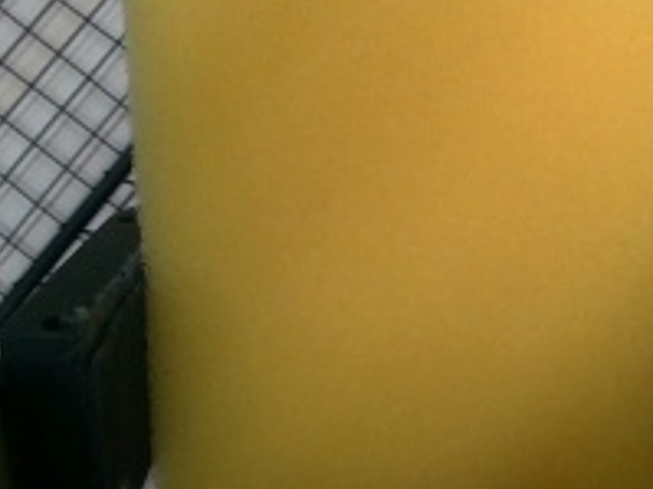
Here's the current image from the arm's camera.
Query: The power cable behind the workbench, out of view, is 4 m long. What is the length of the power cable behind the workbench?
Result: 4 m
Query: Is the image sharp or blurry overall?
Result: The image is somewhat blurry and grainy, with soft detail.
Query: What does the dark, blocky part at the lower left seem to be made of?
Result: It seems to be made of dark plastic or painted metal.
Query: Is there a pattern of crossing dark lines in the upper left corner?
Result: Yes, dark lines cross over a pale background there.
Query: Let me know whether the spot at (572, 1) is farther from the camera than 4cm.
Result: Yes
